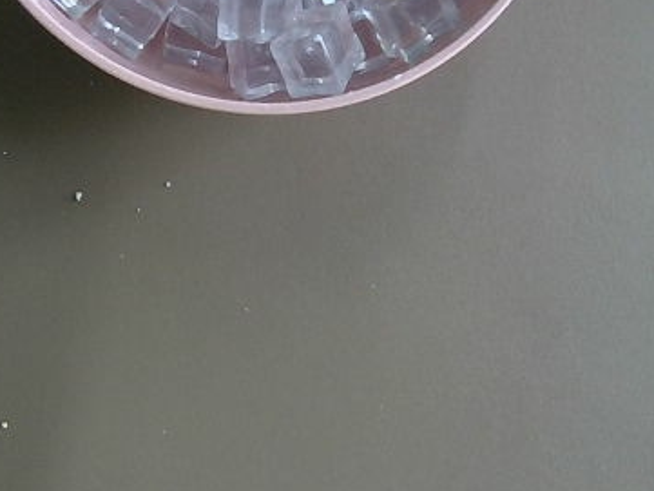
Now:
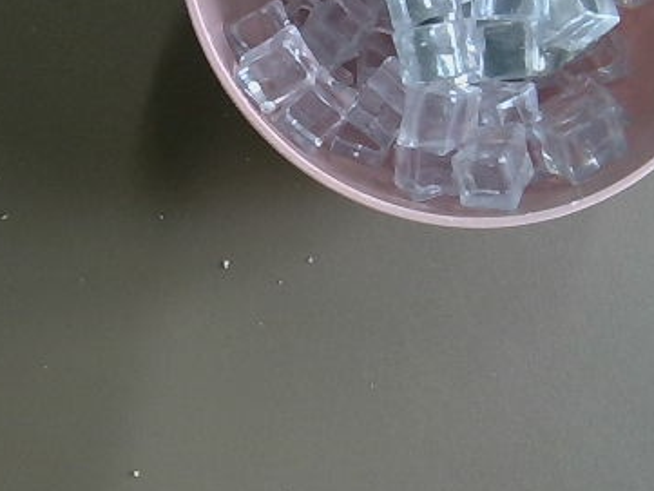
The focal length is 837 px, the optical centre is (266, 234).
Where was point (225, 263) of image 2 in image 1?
[78, 195]
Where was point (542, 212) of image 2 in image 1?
[365, 90]
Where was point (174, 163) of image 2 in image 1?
[14, 95]
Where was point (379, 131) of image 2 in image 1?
[205, 30]
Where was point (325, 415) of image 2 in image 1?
[200, 345]
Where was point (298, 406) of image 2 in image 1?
[170, 338]
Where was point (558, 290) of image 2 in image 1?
[433, 191]
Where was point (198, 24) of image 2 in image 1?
out of view
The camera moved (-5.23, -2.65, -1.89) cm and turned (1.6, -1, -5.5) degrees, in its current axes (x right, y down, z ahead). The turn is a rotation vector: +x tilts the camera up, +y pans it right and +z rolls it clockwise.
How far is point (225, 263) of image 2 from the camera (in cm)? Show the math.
Same point in image 1: (78, 195)
Lens distortion: small
Corrected for the turn = (78, 195) rotated by (-1.6, 1, 5.5) degrees = (97, 201)
Shift in x = 97 - 225 = -128 px
Pixels from centre = 97 - 266 = -169 px
Depth = (focal length · move right - pixels from centre · move ahead) / shift = (837 · (-5.23) - (-169) · (-1.89)) / (-128) = (-4377.51 - 319.41) / (-128) = -4696.92 / (-128) = 36.7 cm
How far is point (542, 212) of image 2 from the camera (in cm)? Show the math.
Same point in image 1: (365, 90)
Lens distortion: small
Corrected for the turn = (365, 90) rotated by (-1.6, 1, 5.5) degrees = (392, 124)
Shift in x = 392 - 542 = -150 px
Pixels from centre = 392 - 266 = 126 px
Depth = (focal length · move right - pixels from centre · move ahead) / shift = (837 · (-5.23) - 126 · (-1.89)) / (-150) = (-4377.51 - (-238.14)) / (-150) = -4139.37 / (-150) = 27.6 cm
